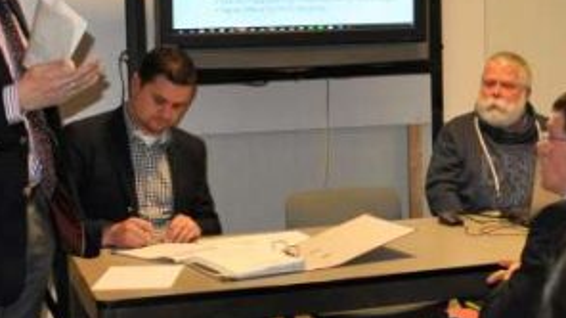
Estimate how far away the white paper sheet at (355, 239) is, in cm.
390.4
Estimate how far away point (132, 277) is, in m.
3.564
